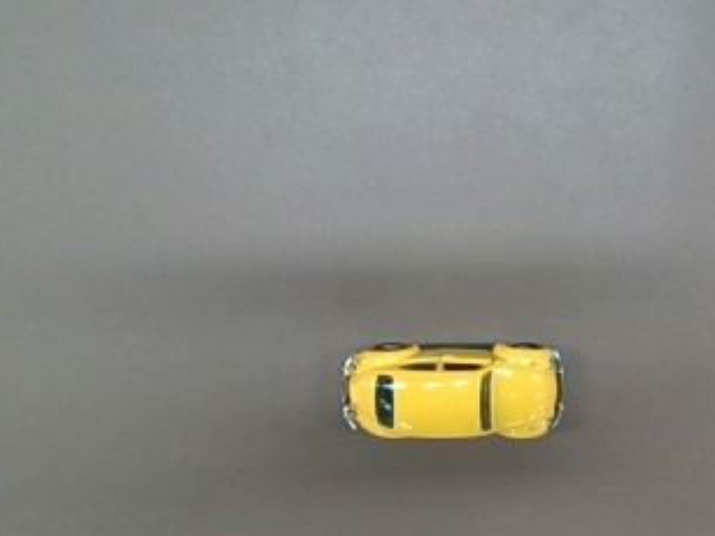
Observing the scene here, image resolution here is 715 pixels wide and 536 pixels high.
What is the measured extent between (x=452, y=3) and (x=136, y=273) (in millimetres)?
208

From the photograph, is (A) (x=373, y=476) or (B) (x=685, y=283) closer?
(B) (x=685, y=283)

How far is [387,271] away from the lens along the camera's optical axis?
18.19 inches

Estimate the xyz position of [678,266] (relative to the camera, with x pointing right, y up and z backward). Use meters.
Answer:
(0.165, 0.001, -0.447)

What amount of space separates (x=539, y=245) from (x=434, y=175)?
64mm

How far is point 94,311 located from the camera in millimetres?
479

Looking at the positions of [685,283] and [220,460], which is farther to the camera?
[220,460]

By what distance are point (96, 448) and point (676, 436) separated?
0.30 meters

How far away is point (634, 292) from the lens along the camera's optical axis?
0.45 meters

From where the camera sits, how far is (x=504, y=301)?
458 mm

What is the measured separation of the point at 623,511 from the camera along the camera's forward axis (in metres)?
0.47

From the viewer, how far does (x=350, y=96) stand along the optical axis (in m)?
0.45

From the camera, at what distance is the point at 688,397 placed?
455 mm

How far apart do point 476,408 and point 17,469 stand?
0.806 ft

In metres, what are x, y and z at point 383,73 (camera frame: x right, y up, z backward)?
(0.013, 0.095, -0.448)

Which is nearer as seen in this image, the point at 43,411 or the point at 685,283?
the point at 685,283

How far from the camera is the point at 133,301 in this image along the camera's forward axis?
477 mm

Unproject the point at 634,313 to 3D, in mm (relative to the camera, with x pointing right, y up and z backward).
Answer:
(143, -23, -452)

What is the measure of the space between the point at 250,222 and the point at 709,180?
9.15 inches

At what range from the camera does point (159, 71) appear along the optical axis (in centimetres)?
45.9

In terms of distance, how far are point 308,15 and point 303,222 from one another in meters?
0.10
